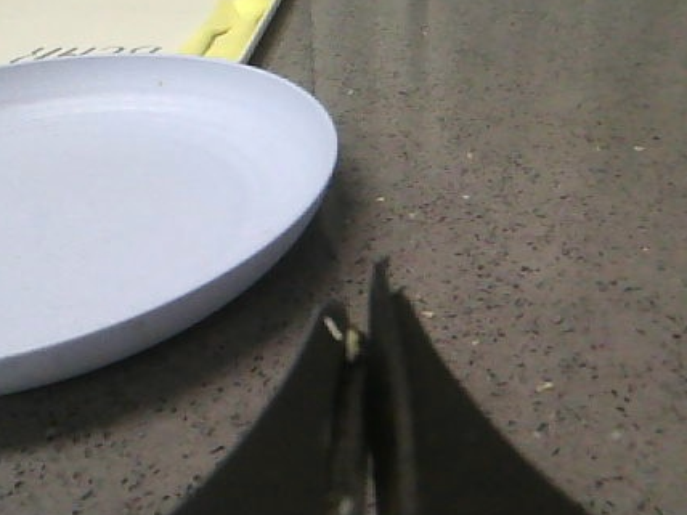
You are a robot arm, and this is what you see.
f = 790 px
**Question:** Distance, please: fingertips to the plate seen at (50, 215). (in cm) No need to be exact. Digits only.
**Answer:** 24

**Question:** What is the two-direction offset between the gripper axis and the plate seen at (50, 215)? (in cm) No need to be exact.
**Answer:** 12 to the left; 7 down

